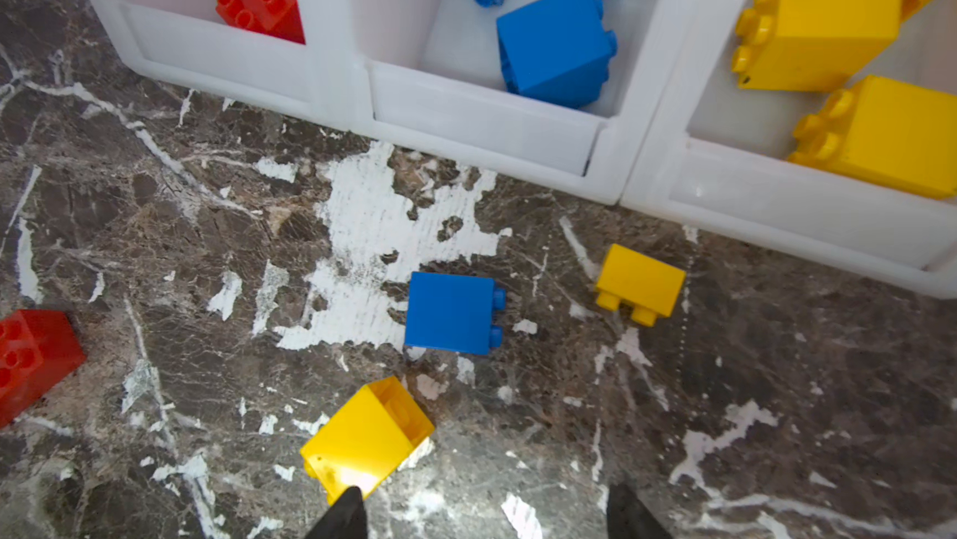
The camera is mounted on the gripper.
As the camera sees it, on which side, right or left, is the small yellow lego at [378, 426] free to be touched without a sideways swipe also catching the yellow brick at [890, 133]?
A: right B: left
B
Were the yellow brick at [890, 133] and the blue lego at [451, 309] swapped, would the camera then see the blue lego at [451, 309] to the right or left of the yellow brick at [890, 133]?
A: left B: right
B
